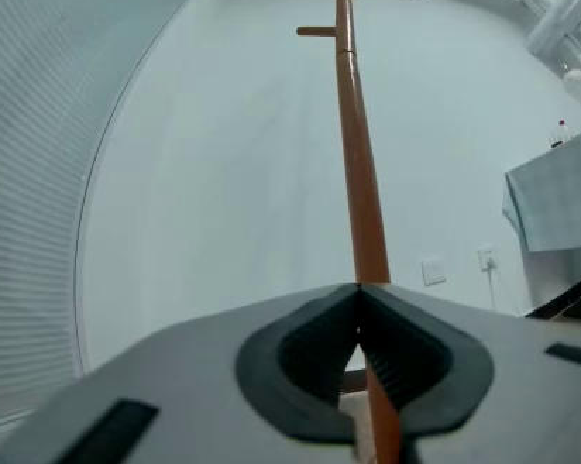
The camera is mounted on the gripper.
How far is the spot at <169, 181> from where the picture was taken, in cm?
About 85.6cm
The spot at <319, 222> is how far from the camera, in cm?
About 72.8cm
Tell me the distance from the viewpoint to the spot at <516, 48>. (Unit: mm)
About 572mm
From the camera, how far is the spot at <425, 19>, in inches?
About 28.9in
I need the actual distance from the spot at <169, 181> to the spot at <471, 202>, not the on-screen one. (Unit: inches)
About 46.3in
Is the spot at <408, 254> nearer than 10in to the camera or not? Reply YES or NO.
NO
